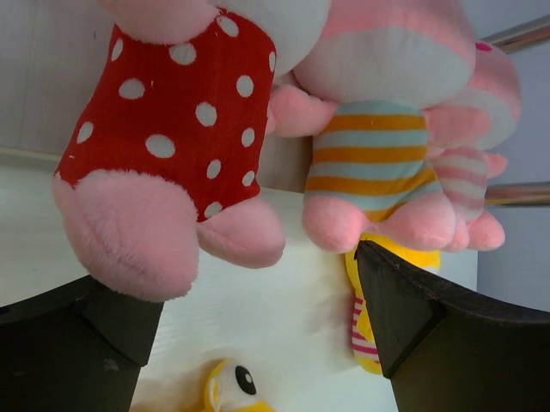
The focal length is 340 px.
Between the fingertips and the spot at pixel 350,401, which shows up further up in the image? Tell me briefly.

In the image, the fingertips appear further up.

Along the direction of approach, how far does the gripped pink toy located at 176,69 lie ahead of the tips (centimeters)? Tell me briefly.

The gripped pink toy located at 176,69 is 1.0 centimeters ahead.

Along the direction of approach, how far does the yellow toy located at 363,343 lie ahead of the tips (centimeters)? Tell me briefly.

The yellow toy located at 363,343 is 2.6 centimeters ahead.

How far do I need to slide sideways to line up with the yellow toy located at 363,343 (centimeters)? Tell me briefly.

9.3 centimeters right, approximately.

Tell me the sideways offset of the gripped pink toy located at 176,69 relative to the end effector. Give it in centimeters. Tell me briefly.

Something like 2.3 centimeters left.

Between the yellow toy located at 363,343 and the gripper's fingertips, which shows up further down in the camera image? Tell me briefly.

In the camera image, the yellow toy located at 363,343 appears further down.

